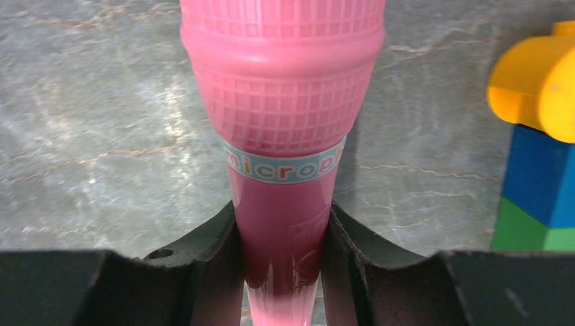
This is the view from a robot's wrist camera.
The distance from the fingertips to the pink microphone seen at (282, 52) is 0.106 m.
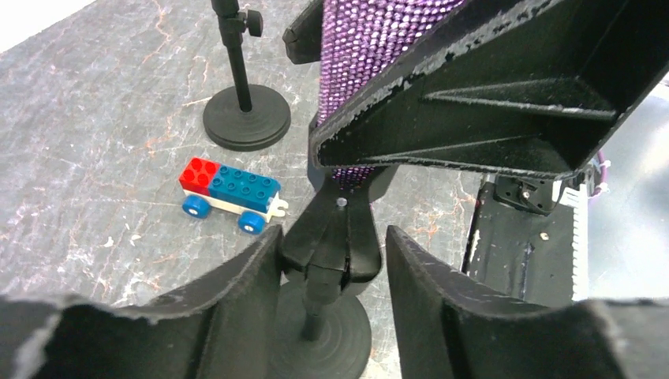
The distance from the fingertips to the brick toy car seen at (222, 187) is 0.229 m.
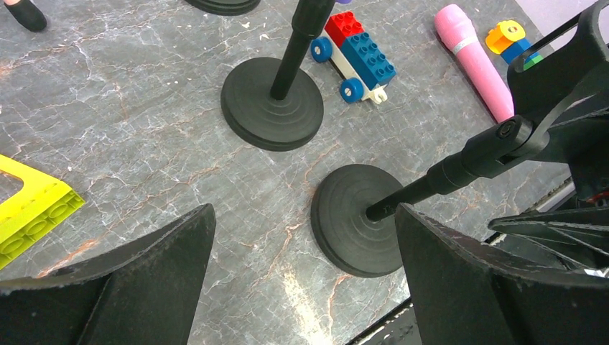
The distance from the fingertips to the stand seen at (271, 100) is 0.191 m.
